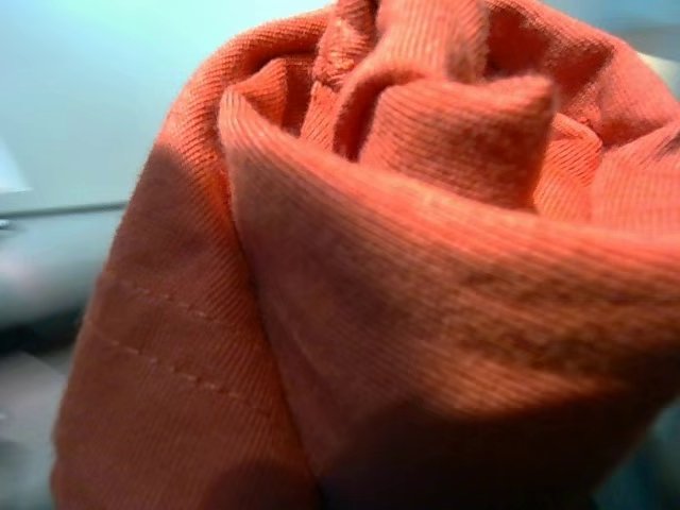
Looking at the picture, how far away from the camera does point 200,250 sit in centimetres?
7.3

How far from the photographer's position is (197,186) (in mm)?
73
